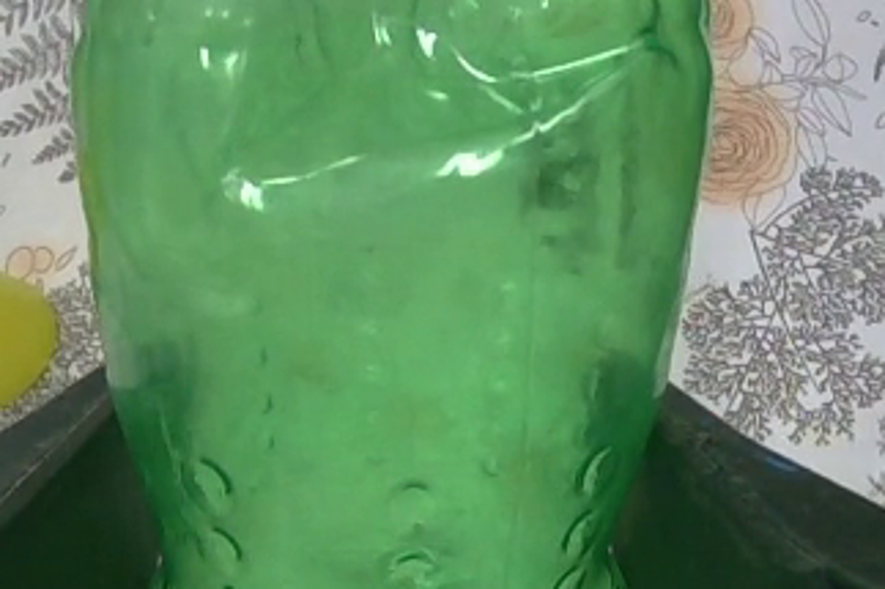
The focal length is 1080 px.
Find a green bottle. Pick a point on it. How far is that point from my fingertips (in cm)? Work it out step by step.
Where the fingertips would meet: pixel (385, 375), depth ≈ 14.9 cm
Green bottle: pixel (390, 264), depth ≈ 8.9 cm
Ahead = object depth - fingertip depth = 8.9 - 14.9 = -6.0 cm
Right of the fingertips ≈ 0.1 cm
Down from the fingertips ≈ -1.6 cm
Straight-line distance = sqrt(ahead^2 + right^2 + down^2) = sqrt((-6.0)^2 + 0.1^2 + (-1.6)^2) = 6.2 cm
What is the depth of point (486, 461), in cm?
9.4
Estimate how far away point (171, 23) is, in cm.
8.8
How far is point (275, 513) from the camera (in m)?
0.095
